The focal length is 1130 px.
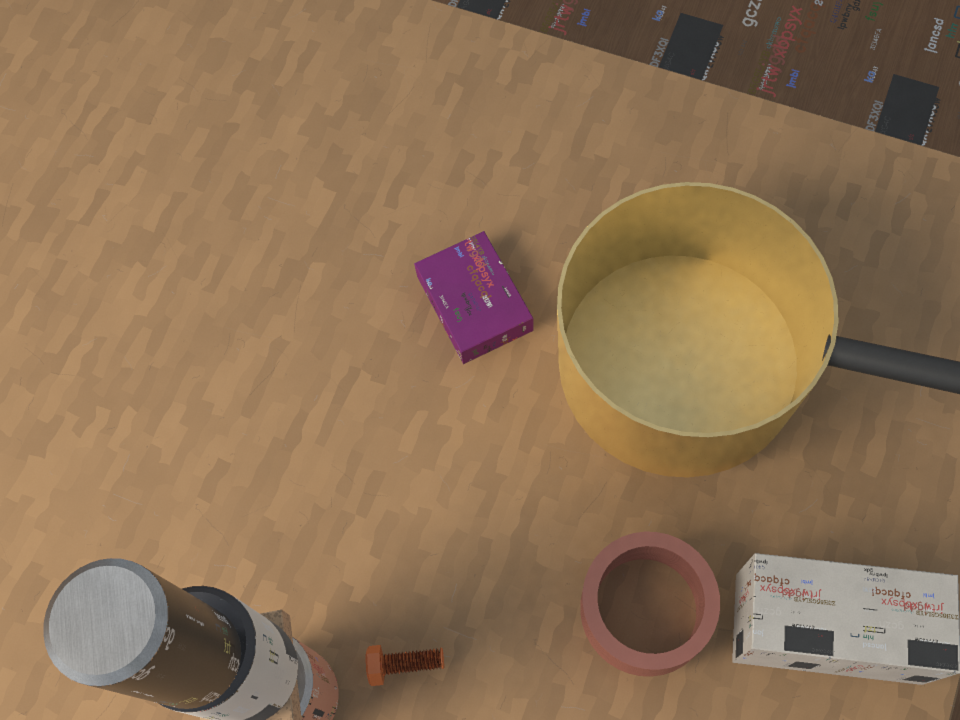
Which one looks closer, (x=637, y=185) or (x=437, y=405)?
(x=437, y=405)

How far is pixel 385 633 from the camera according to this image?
85.4 centimetres

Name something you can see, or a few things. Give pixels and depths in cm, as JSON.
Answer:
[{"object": "box", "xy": [474, 297], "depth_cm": 92.0}, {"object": "can", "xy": [140, 636], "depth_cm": 47.0}]

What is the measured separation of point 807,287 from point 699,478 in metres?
0.168

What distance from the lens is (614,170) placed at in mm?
988

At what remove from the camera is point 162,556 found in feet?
2.899

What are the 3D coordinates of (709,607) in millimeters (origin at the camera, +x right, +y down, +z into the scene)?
(162, 175, 802)

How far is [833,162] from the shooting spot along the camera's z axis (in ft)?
3.216

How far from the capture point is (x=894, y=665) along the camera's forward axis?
2.458 feet

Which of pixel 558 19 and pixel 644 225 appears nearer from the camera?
pixel 644 225

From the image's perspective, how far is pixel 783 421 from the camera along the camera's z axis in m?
0.820

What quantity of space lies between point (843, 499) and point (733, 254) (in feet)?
0.698

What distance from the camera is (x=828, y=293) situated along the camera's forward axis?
0.819 meters

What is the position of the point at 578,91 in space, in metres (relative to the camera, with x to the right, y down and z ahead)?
(0.089, -0.241, 1.019)

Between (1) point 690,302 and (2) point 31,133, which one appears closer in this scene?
(1) point 690,302

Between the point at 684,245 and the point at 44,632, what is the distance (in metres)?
0.613

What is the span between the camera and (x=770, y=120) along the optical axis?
99.8 cm

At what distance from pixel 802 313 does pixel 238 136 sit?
0.515m
